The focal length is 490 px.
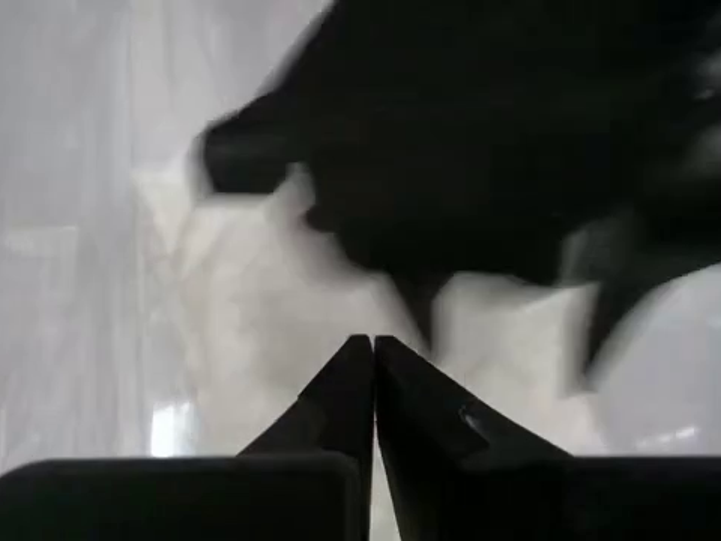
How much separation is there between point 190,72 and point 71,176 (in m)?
0.106

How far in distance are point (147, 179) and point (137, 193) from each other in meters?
0.011

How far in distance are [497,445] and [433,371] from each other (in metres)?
0.025

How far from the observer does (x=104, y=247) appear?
0.281 metres

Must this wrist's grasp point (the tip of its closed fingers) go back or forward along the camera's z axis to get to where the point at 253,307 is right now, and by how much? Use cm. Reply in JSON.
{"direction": "forward", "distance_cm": 17.5}

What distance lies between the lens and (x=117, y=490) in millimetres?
34

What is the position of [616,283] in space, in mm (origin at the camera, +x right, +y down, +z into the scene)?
(78, 4, 153)

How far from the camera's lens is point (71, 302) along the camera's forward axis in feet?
0.877

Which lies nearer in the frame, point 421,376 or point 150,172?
point 421,376

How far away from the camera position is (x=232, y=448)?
25.8 centimetres

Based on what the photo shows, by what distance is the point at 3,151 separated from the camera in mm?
287

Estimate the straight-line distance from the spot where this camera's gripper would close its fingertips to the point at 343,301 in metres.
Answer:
0.186

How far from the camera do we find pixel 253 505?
0.035 m

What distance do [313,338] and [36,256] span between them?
0.559 feet

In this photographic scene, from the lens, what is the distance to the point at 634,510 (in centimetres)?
3.7

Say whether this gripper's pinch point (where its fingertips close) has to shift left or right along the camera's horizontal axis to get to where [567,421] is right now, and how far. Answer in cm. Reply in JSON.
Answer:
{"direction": "right", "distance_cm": 11.8}

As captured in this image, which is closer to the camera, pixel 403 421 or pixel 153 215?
pixel 403 421

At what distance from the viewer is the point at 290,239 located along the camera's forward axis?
0.303 meters

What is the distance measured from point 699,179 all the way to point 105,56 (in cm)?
34.3

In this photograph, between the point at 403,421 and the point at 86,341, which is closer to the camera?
the point at 403,421

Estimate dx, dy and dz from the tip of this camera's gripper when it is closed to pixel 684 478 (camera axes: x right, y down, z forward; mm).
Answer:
(21, -5, -73)

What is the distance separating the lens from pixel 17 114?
296 mm

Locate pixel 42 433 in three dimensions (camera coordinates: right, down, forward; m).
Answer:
(-0.168, 0.086, 0.243)

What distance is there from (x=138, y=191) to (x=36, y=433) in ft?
0.490

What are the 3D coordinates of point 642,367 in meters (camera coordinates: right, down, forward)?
(0.174, 0.060, 0.312)
